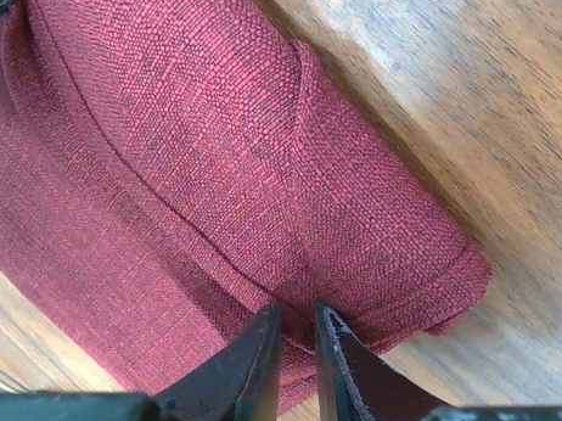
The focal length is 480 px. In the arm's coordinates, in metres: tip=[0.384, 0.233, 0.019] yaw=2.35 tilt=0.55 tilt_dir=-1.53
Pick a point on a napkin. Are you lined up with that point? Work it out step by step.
Napkin: pixel (207, 140)
Spot straight below the gripper: (298, 313)
Offset right in the image ≈ -0.027 m
Offset up in the image ≈ 0.052 m
Image right, in the arm's axes = (cos(yaw), sin(yaw)) = (cos(2.35), sin(2.35)) = (-0.703, 0.711)
Image up, in the arm's axes = (-sin(yaw), cos(yaw)) = (-0.711, -0.703)
Move = offset right * image right + offset up * image up = -0.027 * (-0.703, 0.711) + 0.052 * (-0.711, -0.703) = (-0.018, -0.056) m
Target = tip + move = (0.384, 0.233) + (-0.018, -0.056) = (0.366, 0.177) m
Distance to move = sqrt((-0.018)^2 + (-0.056)^2) = 0.059 m
Lined up (within 0.02 m)? 0.059 >= 0.02, so no
